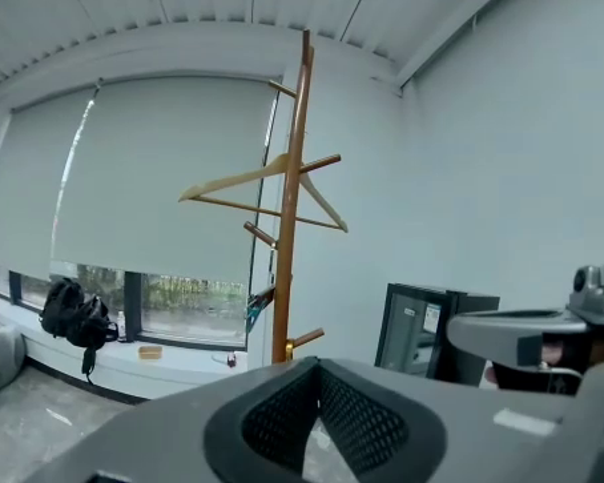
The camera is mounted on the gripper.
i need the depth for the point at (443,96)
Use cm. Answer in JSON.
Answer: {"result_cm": 108}
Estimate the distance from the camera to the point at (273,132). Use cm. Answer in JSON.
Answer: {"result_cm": 123}
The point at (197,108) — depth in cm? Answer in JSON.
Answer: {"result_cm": 133}
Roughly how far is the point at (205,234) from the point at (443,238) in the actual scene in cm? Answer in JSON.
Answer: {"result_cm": 151}
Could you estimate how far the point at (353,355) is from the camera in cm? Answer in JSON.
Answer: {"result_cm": 120}
